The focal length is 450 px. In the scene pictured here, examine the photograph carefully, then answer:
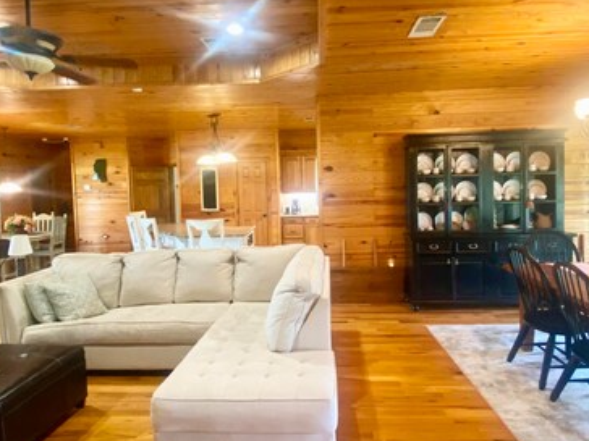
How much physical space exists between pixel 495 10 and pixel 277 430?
2797 mm

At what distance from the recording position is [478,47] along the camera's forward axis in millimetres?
3574

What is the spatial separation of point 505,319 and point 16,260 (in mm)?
6587

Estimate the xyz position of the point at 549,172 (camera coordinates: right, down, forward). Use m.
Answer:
(2.91, -0.56, 5.04)

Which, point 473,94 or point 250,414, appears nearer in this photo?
point 250,414

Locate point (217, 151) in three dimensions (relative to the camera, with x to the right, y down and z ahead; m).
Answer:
(-1.35, -1.24, 7.92)

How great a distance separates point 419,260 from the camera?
5.14 metres

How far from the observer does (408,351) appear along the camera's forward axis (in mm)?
3952

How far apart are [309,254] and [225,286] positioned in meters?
0.83

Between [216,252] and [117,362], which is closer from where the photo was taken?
[117,362]

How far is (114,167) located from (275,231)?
134 inches

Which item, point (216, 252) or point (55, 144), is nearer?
point (216, 252)

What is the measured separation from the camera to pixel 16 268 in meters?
6.60

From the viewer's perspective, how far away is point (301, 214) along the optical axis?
8884 mm

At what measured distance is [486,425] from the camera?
2.76m

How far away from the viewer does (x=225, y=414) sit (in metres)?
2.23

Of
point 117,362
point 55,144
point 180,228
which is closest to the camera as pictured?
point 117,362

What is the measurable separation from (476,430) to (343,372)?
1.11 metres

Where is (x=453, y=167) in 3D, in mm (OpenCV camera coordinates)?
(1840, -623, 5132)

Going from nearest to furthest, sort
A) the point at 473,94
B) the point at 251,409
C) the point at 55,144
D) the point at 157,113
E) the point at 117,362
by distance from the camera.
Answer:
the point at 251,409 → the point at 117,362 → the point at 473,94 → the point at 157,113 → the point at 55,144

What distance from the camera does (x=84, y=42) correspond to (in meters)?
3.72

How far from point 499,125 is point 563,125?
0.74m

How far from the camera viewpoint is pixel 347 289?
18.7 ft
